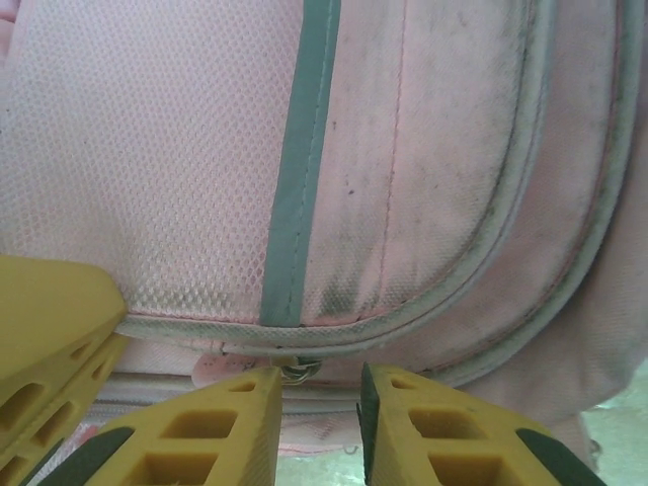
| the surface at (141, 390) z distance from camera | 11.6 cm |
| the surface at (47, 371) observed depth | 7.6 cm |
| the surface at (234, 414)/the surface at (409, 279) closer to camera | the surface at (234, 414) |
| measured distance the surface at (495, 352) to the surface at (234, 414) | 7.8 cm |
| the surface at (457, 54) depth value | 9.9 cm |
